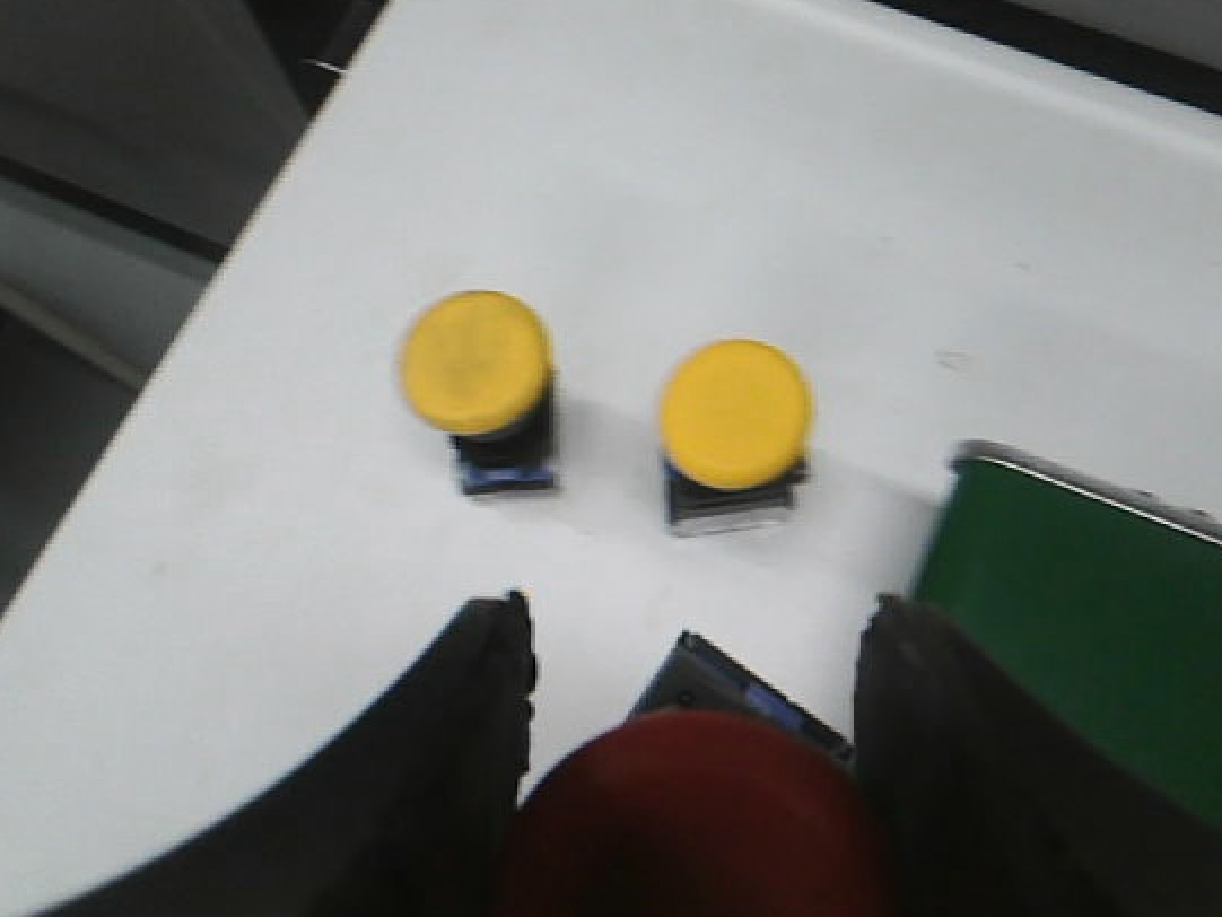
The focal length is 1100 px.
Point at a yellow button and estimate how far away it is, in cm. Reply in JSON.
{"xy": [737, 398], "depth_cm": 26.9}
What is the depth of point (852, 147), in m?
0.374
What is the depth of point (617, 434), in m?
0.344
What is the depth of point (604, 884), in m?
0.103
